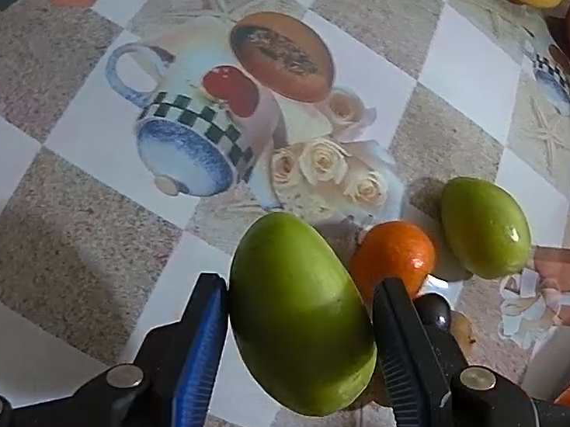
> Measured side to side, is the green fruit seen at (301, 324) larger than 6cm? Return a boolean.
false
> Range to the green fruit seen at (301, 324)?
approximately 110mm
